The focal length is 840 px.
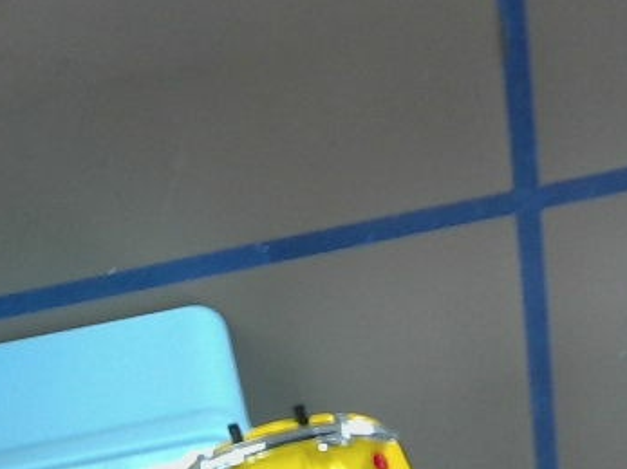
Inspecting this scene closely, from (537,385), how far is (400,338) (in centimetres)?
6.4

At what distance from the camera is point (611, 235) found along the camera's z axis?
1.089 ft

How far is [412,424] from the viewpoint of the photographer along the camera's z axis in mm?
354

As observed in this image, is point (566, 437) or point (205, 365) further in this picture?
point (566, 437)

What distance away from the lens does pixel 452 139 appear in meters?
0.309

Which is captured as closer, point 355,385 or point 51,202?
point 51,202

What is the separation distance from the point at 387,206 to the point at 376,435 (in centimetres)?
17.6

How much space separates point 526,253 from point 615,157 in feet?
0.156

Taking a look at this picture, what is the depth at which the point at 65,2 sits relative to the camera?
27.3cm

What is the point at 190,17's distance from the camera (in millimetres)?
281

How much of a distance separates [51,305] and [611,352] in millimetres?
227

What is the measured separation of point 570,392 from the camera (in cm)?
35.7

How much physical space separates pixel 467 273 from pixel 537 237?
0.098 ft

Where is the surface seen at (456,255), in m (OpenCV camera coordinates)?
(0.055, 0.008, 0.326)

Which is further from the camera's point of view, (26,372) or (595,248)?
(595,248)

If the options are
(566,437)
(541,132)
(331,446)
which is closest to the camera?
(331,446)

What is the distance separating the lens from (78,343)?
317 mm

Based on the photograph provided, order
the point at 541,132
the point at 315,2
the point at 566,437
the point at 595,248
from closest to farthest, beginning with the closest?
the point at 315,2, the point at 541,132, the point at 595,248, the point at 566,437

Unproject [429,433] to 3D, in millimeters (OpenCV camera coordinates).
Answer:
(49, 84, 356)

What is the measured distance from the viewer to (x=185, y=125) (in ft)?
0.964

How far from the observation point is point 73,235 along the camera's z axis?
11.95 inches

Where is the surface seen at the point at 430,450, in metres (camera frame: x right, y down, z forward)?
(0.050, 0.092, 0.360)

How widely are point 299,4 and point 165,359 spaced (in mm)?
134
